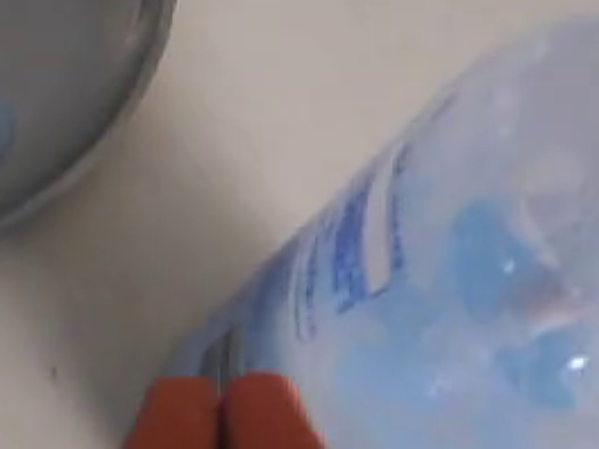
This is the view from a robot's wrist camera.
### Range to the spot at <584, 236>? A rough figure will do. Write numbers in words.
Seven inches.

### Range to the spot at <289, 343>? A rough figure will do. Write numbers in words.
Nine inches.

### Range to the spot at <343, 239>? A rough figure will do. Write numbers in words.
Nine inches.

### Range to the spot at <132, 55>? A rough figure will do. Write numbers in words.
Fourteen inches.

